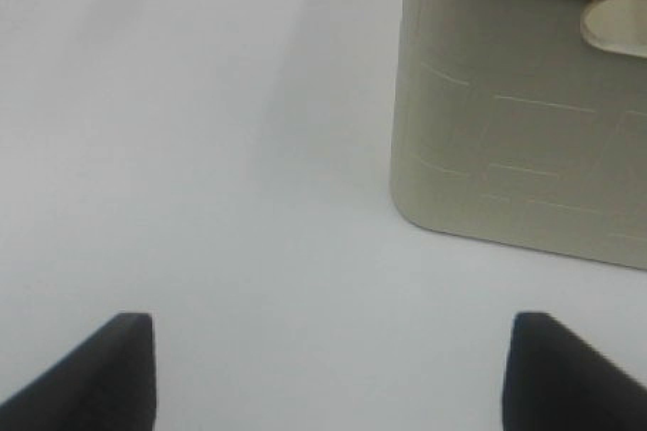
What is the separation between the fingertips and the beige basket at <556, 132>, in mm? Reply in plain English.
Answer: Measured from the fingertips, the beige basket at <556, 132> is 227 millimeters away.
